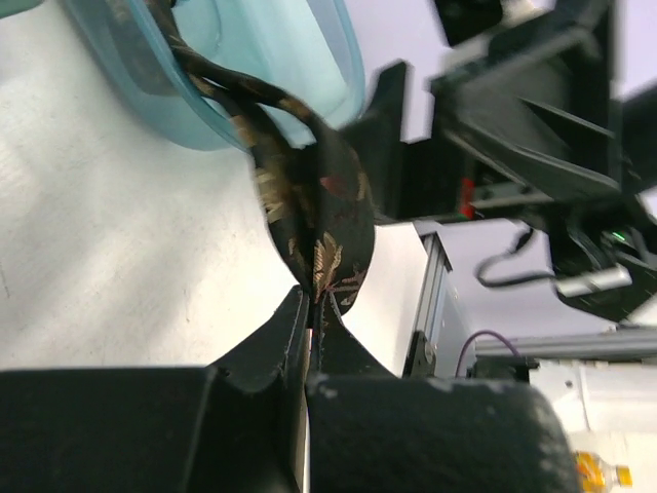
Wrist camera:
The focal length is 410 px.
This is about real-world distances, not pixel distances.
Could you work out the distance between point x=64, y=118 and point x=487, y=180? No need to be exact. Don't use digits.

twenty-three centimetres

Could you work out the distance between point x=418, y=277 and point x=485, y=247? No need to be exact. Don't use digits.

seventeen centimetres

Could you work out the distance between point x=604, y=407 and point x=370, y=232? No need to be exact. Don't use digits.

thirty-seven centimetres

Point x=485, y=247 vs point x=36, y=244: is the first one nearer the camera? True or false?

false

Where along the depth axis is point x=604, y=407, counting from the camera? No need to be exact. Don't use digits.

thirty-eight centimetres

